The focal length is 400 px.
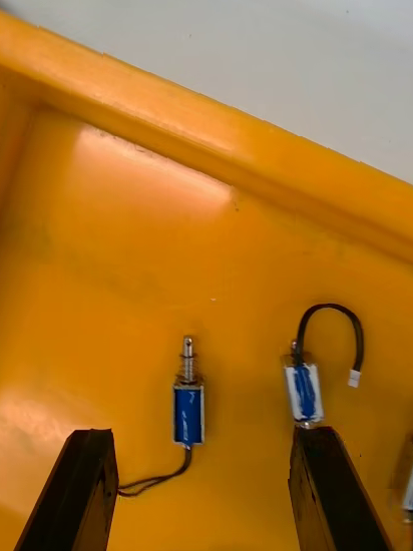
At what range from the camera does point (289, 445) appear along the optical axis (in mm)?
204

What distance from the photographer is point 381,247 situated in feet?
0.59

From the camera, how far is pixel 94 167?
0.19 m

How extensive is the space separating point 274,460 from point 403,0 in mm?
227

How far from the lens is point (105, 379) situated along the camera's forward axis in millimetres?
209

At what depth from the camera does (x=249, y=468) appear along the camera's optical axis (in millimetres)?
209

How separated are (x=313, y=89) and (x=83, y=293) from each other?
149 mm

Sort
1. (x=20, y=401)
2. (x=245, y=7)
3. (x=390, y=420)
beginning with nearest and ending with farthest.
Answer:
(x=245, y=7)
(x=390, y=420)
(x=20, y=401)

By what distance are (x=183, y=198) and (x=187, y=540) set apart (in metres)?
0.18

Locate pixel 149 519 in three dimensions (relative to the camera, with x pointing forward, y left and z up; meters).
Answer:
(0.220, 0.031, -0.133)

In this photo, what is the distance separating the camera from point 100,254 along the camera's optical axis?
0.20m

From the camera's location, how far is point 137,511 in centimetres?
22.0

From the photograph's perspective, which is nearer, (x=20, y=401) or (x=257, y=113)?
(x=257, y=113)

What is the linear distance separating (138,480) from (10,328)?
10.7 cm

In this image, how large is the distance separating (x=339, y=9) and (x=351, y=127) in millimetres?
53

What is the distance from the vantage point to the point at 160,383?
20.6 centimetres

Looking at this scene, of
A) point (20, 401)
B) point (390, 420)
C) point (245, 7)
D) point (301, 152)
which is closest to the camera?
point (301, 152)

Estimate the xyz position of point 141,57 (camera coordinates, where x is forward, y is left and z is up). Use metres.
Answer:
(0.182, 0.031, 0.104)

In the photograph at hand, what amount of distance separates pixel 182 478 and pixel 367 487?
9.5 cm

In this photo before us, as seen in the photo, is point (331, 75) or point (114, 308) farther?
point (114, 308)

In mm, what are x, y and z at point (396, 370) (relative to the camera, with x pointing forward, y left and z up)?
(192, -92, -46)

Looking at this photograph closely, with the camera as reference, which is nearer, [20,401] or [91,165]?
[91,165]

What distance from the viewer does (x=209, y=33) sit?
0.582 feet
